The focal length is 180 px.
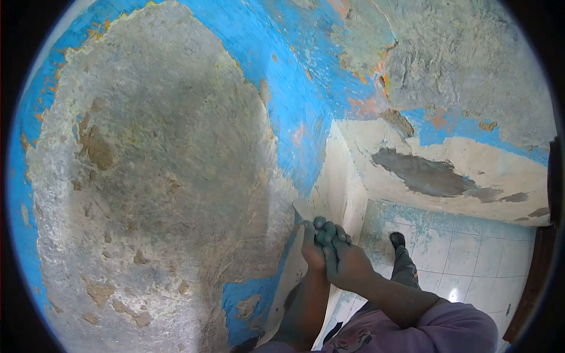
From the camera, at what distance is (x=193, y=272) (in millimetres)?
177

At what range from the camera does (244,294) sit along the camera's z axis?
0.852ft

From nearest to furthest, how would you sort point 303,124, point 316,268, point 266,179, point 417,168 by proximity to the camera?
1. point 266,179
2. point 316,268
3. point 303,124
4. point 417,168

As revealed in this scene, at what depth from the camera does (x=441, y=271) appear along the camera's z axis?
850 mm

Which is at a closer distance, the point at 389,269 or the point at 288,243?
the point at 288,243

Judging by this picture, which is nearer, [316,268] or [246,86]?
[246,86]

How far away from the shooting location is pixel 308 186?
1.285ft

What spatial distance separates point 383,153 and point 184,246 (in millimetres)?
601

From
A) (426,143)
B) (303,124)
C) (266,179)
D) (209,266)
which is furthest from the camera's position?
(426,143)

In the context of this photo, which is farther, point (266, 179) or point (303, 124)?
point (303, 124)

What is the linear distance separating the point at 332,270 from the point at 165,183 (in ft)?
0.931

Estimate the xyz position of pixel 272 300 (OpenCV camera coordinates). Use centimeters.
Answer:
(-2.8, 26.0, 33.7)

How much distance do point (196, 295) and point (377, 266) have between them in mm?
1285

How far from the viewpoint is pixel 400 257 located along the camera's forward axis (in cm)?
86.9

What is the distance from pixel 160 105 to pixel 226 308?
0.939 feet

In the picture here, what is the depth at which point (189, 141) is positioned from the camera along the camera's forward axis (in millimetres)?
163

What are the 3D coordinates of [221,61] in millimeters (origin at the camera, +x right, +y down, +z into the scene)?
(-76, -145, 171)

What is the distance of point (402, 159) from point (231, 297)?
2.024 feet

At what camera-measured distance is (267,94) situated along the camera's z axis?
0.813ft

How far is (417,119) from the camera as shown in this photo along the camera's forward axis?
32.2 cm

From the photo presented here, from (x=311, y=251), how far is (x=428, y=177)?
0.594 m

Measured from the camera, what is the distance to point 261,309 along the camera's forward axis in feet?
0.996

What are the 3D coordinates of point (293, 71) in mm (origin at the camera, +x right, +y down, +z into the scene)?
(14, -205, 288)
